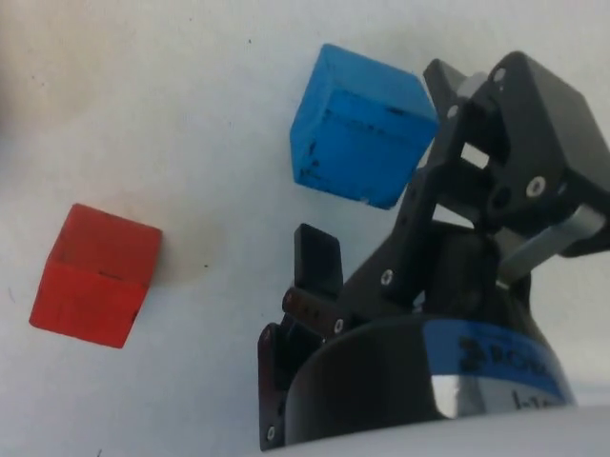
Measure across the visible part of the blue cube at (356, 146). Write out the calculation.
Actual size ≈ 6.6 cm
Endpoints: (339, 195), (386, 65)
Size in pixels = √((386 − 339)² + (195 − 65)²) = 138 px
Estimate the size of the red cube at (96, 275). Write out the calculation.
Actual size ≈ 6.8 cm
Endpoints: (77, 338), (116, 216)
Size in pixels = √((116 − 77)² + (338 − 216)²) = 128 px
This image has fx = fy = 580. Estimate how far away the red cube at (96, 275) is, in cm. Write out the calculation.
Depth = focal length × actual size ÷ size in pixels = 580 × 6.8 ÷ 128 = 30.8 cm
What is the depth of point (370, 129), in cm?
24.3
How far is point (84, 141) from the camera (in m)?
0.29
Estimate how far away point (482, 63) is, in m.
0.28
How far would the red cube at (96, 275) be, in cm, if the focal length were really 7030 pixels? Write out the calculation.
Depth = focal length × actual size ÷ size in pixels = 7030 × 6.8 ÷ 128 = 373.5 cm
